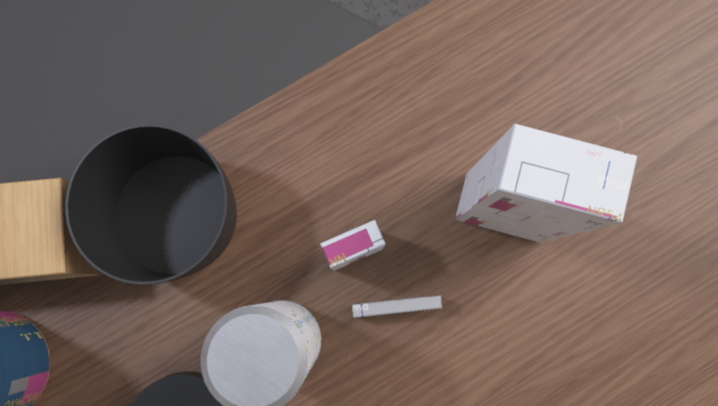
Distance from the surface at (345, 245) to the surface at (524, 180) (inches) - 5 inches
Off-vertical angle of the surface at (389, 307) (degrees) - 90 degrees
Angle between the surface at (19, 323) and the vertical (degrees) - 0 degrees
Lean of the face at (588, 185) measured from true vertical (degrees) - 90 degrees
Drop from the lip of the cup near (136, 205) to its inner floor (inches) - 3 inches
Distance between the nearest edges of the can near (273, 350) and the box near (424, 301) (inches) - 1 inch
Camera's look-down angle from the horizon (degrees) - 83 degrees
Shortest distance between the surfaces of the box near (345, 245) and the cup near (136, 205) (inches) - 2 inches
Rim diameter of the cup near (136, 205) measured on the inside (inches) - 4 inches
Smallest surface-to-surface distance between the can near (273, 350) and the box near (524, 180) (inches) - 5 inches
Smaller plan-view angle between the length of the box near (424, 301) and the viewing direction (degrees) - 83 degrees
